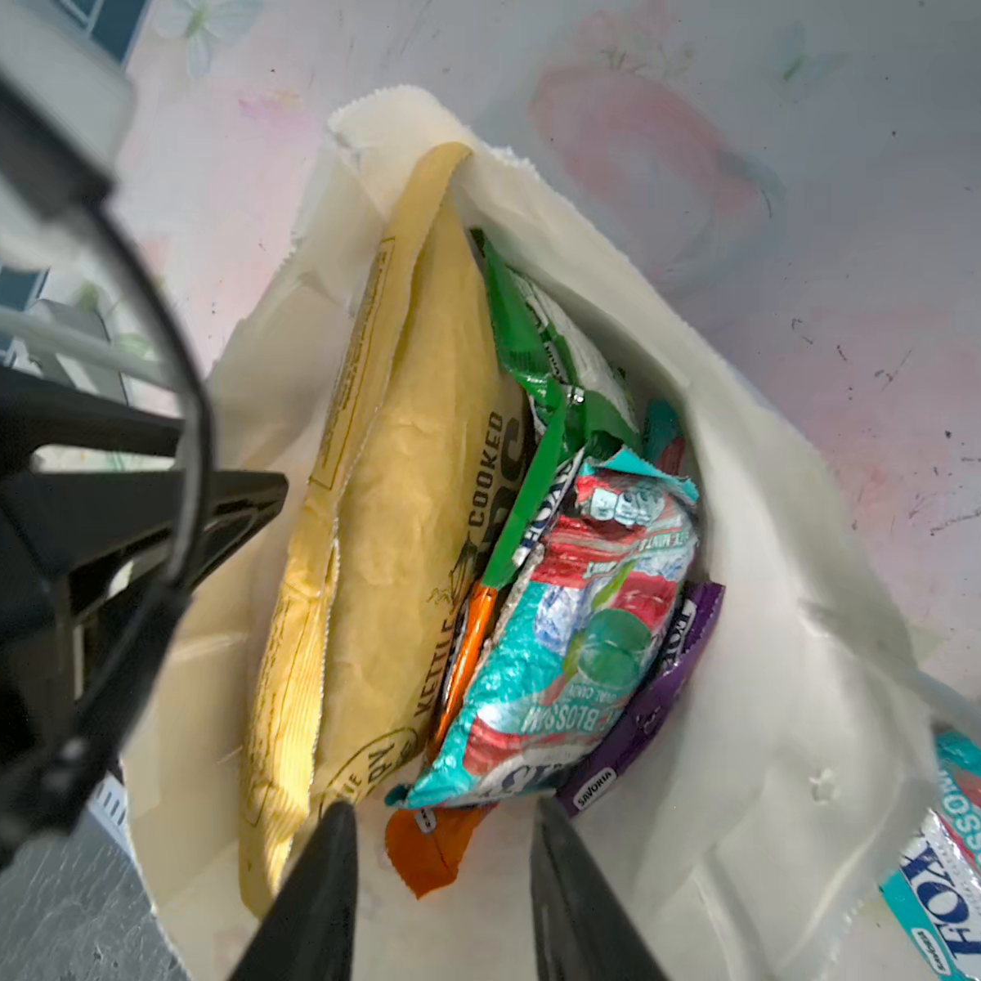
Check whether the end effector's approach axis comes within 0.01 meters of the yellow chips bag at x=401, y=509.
No
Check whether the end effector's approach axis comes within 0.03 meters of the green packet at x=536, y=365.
No
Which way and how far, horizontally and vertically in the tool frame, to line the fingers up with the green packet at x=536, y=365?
0.032 meters right, 0.051 meters up
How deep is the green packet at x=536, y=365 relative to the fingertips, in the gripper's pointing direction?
Approximately 0.099 meters
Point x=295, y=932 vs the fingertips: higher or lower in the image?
Lower
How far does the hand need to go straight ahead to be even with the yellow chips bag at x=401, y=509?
Approximately 0.067 meters
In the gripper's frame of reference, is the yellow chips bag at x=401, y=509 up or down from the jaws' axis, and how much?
0.024 meters up
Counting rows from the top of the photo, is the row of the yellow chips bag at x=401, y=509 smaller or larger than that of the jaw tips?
Smaller
